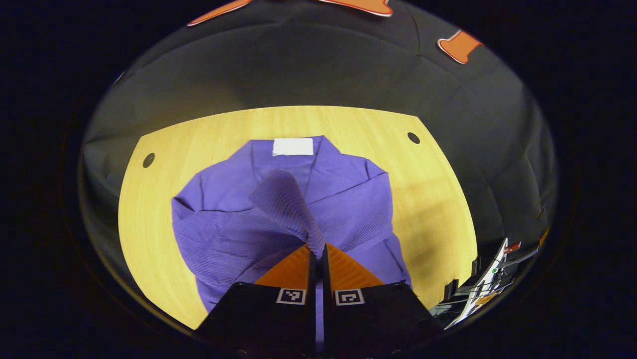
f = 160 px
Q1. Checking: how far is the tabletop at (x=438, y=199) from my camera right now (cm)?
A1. 36.3

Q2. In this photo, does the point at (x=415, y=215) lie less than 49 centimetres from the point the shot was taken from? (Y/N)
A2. Y

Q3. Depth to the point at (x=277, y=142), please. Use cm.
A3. 35.9

